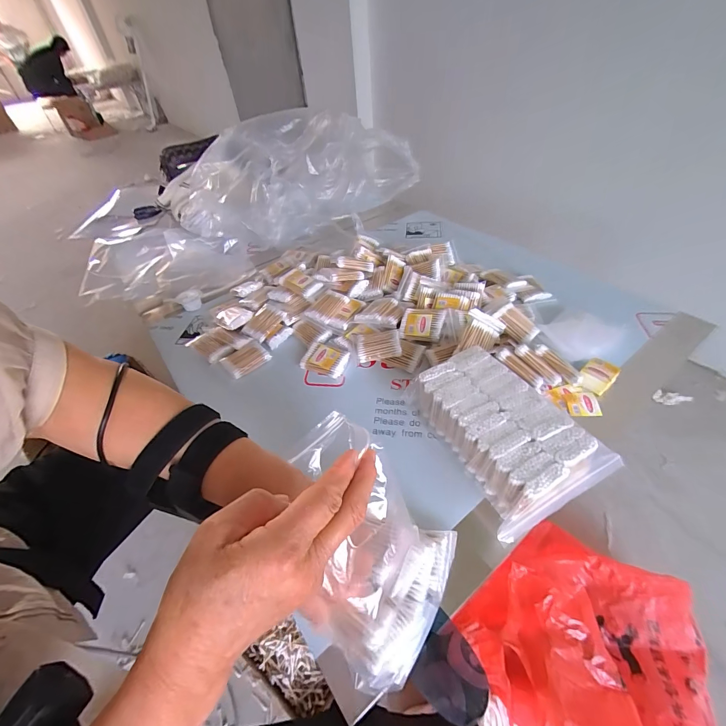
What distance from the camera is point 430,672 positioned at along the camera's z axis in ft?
1.050

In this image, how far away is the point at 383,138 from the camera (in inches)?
37.59

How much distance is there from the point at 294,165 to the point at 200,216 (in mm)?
265

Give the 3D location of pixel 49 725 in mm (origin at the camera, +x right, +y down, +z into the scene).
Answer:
(-158, 183, 173)

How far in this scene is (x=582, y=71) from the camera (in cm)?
50.8

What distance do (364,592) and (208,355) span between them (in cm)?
49.7

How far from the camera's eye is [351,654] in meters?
0.298

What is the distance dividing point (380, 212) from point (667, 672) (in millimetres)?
1189

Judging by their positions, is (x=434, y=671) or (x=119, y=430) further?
(x=434, y=671)

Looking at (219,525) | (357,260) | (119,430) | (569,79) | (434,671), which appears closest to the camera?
(219,525)

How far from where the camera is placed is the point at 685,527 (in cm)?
80.1

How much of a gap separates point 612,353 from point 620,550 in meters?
0.535

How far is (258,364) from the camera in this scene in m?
0.608

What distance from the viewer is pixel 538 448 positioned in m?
0.386

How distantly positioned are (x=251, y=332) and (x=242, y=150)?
0.538 m

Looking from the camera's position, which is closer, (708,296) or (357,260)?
(357,260)

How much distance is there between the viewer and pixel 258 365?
1.994ft

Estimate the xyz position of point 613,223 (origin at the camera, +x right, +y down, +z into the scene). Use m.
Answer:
(0.727, -0.405, 0.995)

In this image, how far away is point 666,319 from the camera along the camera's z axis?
61.3 centimetres

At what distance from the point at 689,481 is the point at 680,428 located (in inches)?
6.14

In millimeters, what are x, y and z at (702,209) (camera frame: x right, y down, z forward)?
(952, -431, 964)

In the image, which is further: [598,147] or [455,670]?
[598,147]

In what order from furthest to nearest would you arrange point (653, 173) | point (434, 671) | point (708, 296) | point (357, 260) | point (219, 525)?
point (708, 296)
point (653, 173)
point (357, 260)
point (434, 671)
point (219, 525)
